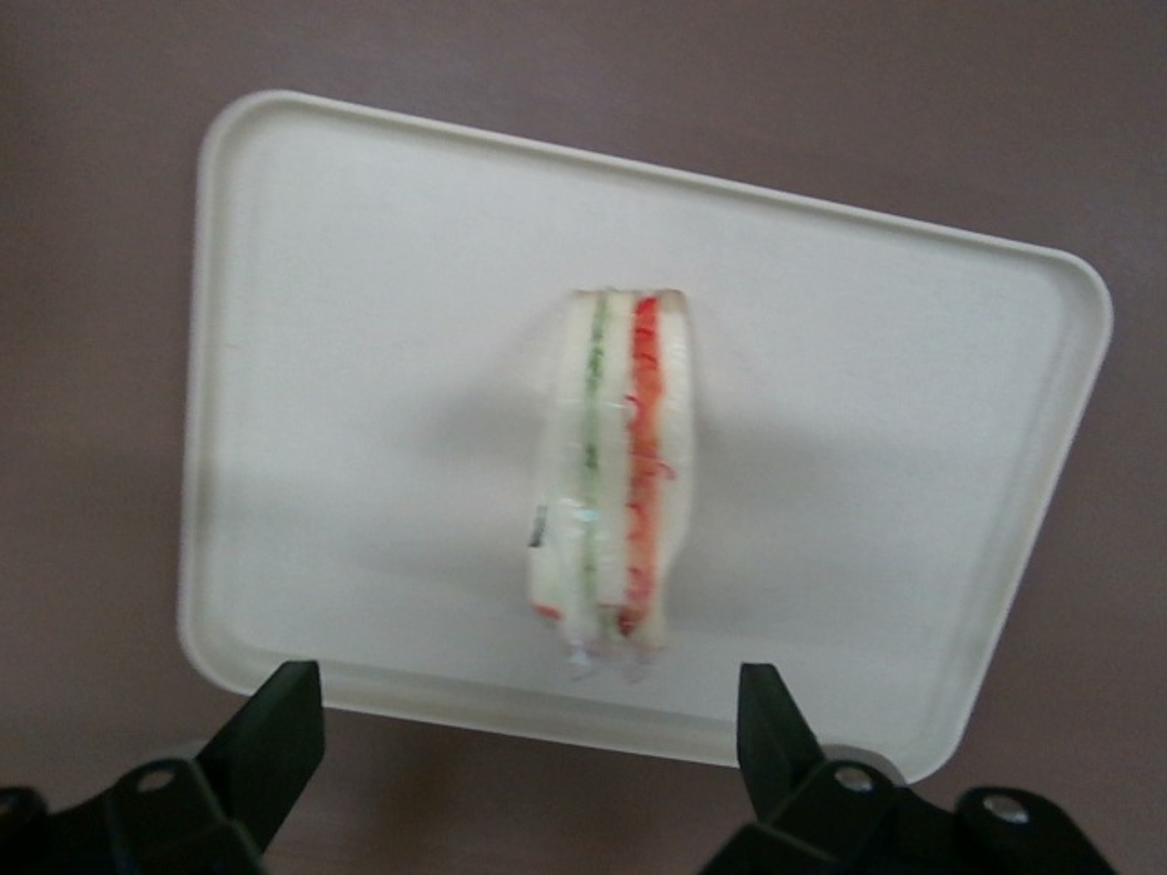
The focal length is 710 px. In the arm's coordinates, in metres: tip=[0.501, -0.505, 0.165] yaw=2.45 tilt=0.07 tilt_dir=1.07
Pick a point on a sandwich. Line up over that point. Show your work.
Sandwich: pixel (611, 478)
Going straight down, the gripper lands at: (549, 537)
Error right in the image ≈ 0.022 m
Error up in the image ≈ 0.021 m
Image right, in the arm's axes = (cos(yaw), sin(yaw)) = (cos(2.45), sin(2.45)) = (-0.770, 0.638)
Image up, in the arm's axes = (-sin(yaw), cos(yaw)) = (-0.638, -0.770)
Move = error right × image right + error up × image up = 0.022 × (-0.770, 0.638) + 0.021 × (-0.638, -0.770) = (-0.030, -0.002) m
Target = tip + move = (0.501, -0.505) + (-0.030, -0.002) = (0.471, -0.507) m
Distance to move = √((-0.030)² + (-0.002)²) = 0.030 m
Lined up already (within 0.02 m)? 0.030 ≥ 0.02, so no
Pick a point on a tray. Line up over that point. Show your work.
Tray: pixel (876, 365)
Going straight down, the gripper lands at: (549, 537)
Error right in the image ≈ 0.141 m
Error up in the image ≈ 0.052 m
Image right, in the arm's axes = (cos(yaw), sin(yaw)) = (cos(2.45), sin(2.45)) = (-0.770, 0.638)
Image up, in the arm's axes = (-sin(yaw), cos(yaw)) = (-0.638, -0.770)
Move = error right × image right + error up × image up = 0.141 × (-0.770, 0.638) + 0.052 × (-0.638, -0.770) = (-0.142, 0.050) m
Target = tip + move = (0.501, -0.505) + (-0.142, 0.050) = (0.359, -0.455) m
Distance to move = √((-0.142)² + 0.050²) = 0.151 m
Lined up already (within 0.02 m)? 0.151 ≥ 0.02, so no
